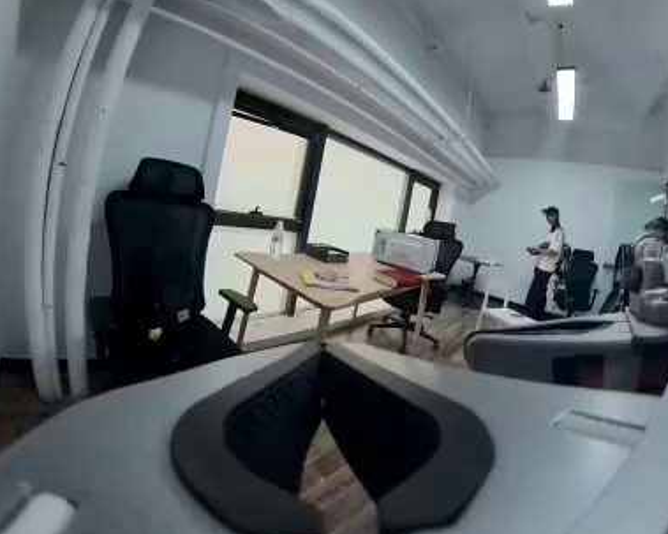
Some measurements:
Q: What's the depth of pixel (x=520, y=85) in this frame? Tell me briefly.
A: About 271 cm.
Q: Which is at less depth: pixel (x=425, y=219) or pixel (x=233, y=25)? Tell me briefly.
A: Pixel (x=233, y=25) is closest.
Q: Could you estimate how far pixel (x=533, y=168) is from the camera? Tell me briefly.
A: It's roughly 373 cm from the lens.
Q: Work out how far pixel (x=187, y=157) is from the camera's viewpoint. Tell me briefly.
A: Roughly 119 cm.
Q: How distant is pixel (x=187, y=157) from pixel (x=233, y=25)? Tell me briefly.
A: The distance is about 82 cm.
